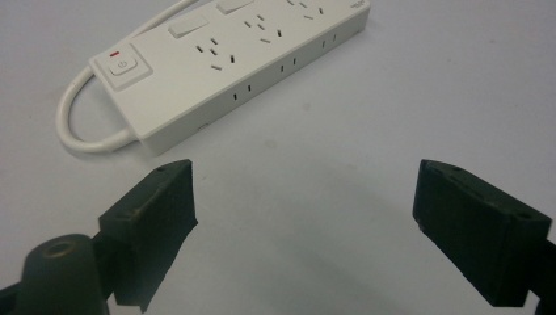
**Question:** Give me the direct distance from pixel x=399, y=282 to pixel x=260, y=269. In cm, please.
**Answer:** About 8.0 cm, straight-line.

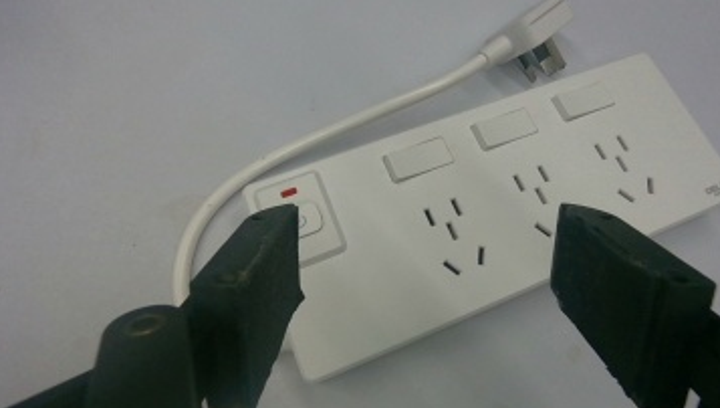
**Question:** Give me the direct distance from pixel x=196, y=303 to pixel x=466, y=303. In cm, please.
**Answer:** About 12.6 cm, straight-line.

